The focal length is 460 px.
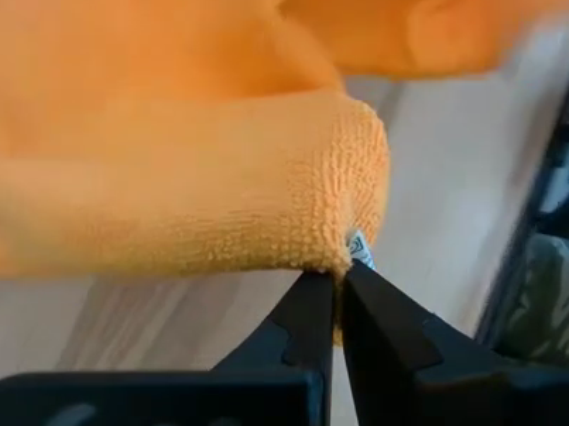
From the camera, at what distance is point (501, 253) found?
0.319m

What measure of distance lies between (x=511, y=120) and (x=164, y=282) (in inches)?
10.46

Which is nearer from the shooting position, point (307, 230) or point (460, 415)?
point (460, 415)

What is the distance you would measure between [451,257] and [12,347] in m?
0.247

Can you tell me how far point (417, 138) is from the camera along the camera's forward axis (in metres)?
0.286

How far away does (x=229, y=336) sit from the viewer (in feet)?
0.755

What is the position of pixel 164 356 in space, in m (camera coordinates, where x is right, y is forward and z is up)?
(-0.056, 0.216, -0.067)

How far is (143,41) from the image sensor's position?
186mm

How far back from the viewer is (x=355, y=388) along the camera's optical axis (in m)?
0.091

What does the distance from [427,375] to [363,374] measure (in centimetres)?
2.8

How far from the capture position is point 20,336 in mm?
190

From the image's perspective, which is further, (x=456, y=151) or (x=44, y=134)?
(x=456, y=151)

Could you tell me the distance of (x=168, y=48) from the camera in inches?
7.41

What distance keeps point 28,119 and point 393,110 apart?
195mm

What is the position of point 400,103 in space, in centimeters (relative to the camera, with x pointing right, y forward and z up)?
(7.1, 27.9, 6.8)

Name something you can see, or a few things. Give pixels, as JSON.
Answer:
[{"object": "small white tag", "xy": [359, 244]}]

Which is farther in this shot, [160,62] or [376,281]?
[160,62]

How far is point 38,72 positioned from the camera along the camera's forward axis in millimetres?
175
